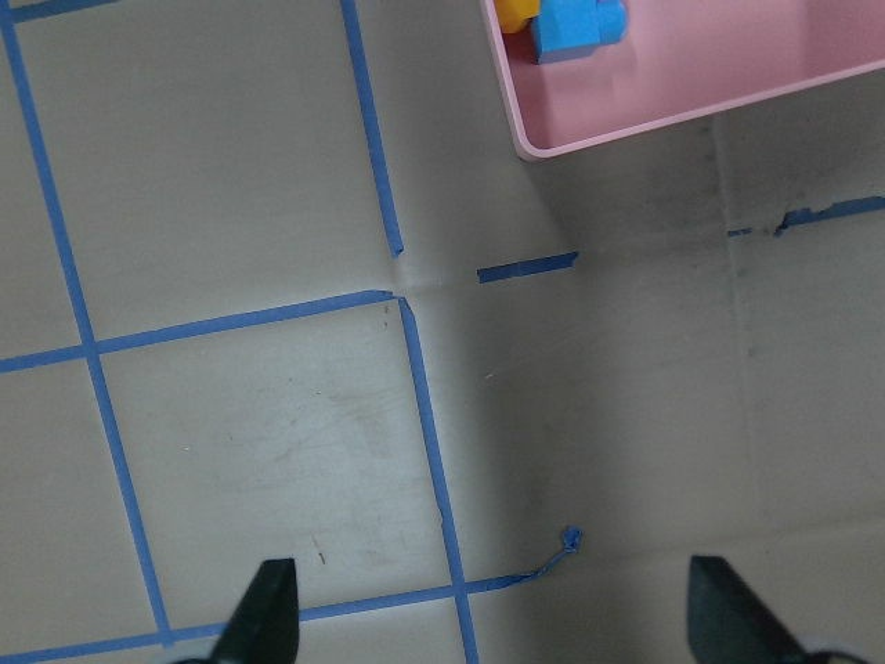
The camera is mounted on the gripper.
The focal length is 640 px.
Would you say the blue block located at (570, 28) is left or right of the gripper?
right
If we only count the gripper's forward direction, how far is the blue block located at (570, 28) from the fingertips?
274 mm
